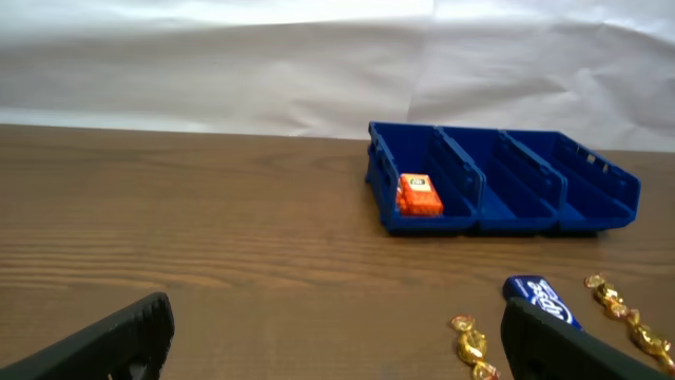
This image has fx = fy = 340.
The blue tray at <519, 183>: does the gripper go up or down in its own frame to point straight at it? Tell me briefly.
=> It's down in the gripper's frame.
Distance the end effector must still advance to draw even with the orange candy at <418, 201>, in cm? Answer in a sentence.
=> Counting only the direction the gripper points, the orange candy at <418, 201> is ahead of the jaw tips by 27 centimeters.
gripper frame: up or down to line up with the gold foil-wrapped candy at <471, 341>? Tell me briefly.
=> Move the gripper down.
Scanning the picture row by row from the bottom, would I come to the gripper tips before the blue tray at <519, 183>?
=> Yep.
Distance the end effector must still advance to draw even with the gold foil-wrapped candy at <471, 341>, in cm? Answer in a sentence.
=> Counting only the direction the gripper points, the gold foil-wrapped candy at <471, 341> is ahead of the jaw tips by 13 centimeters.
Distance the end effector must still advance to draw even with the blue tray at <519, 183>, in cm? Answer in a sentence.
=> Counting only the direction the gripper points, the blue tray at <519, 183> is ahead of the jaw tips by 35 centimeters.
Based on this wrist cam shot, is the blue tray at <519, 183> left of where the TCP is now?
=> Nope
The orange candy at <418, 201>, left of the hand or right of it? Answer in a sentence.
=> The lateral correction needed for the orange candy at <418, 201> is to the right.
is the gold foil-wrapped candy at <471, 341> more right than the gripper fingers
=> Yep
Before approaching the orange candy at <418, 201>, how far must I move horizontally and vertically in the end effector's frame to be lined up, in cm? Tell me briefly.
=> Shift 8 centimeters to the right and 11 centimeters down.
